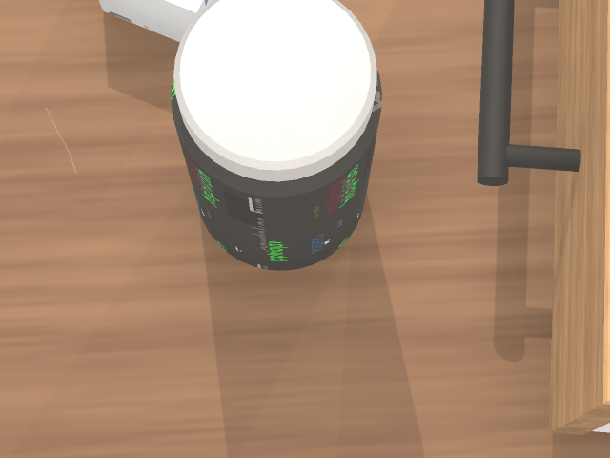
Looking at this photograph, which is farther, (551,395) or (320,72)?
(551,395)

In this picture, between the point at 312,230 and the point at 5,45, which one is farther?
the point at 5,45

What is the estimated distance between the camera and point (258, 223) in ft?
1.330

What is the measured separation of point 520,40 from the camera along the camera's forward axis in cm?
49.9

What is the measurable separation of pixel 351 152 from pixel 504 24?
0.329 ft

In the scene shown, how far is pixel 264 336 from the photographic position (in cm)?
46.6

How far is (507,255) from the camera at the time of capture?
475 mm

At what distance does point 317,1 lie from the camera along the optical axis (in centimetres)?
36.9

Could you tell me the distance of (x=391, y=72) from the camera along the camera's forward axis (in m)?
0.495

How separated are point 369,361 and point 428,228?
57 mm

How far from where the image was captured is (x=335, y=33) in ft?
1.201

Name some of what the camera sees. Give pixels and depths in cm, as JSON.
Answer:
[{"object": "jar", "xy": [277, 126], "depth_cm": 35.8}]

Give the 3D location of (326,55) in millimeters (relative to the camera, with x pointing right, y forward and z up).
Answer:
(6, 364, 51)

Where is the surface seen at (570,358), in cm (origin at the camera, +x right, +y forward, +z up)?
(9.1, 42.1, -4.4)

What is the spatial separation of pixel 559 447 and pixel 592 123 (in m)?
0.124

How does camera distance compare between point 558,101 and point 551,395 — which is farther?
point 558,101

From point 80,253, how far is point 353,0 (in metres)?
0.151

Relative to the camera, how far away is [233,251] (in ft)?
1.505
